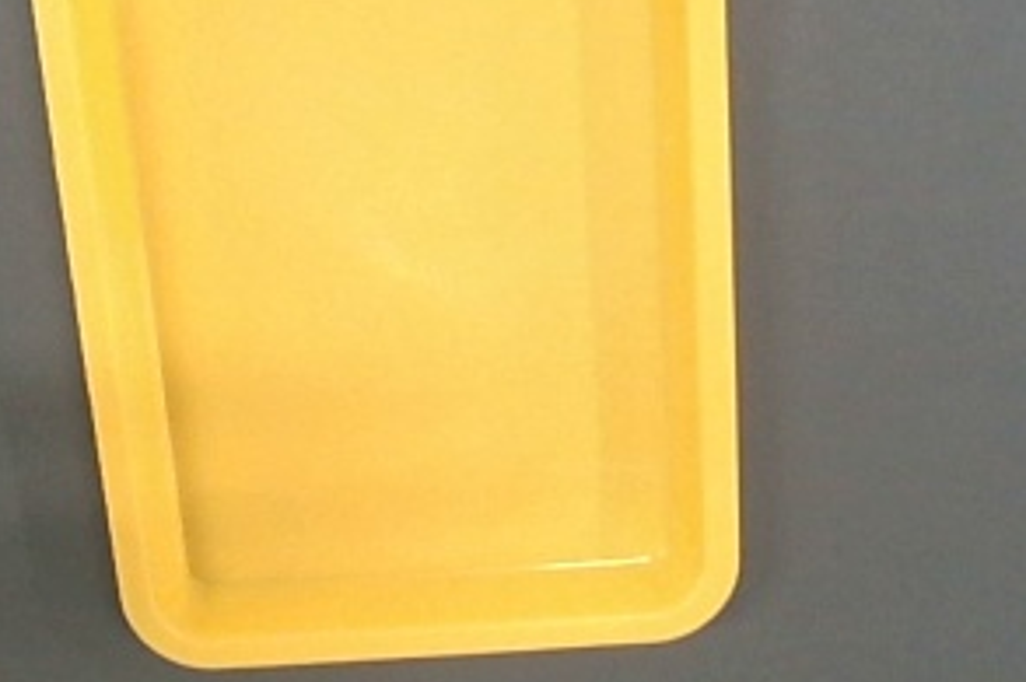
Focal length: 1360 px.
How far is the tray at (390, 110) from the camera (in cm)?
54.9
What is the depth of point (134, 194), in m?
0.571
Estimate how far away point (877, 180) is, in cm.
55.9
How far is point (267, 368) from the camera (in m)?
0.590
